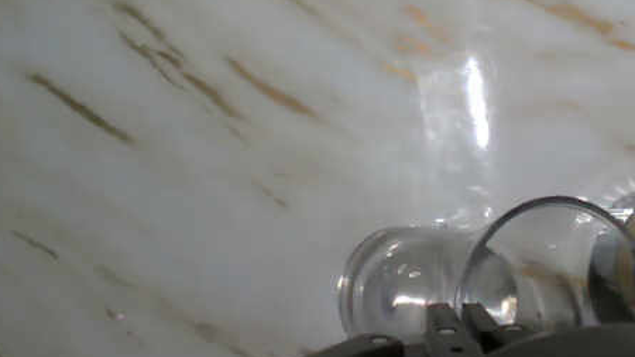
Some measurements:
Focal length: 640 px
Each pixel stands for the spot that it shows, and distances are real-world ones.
How far is the point at column 469, row 50 away from the point at column 247, row 92? 146 mm
How far is the point at column 105, row 277 away from the point at column 115, row 24? 171 mm
How far is the point at column 614, row 168 away from the point at column 311, row 155? 186 mm
The point at column 105, row 277 is how far from the camera? 436 mm
What distance separates the point at column 469, row 50 from the camera? 396 mm
Give me the depth of the point at column 539, row 71. 387 mm
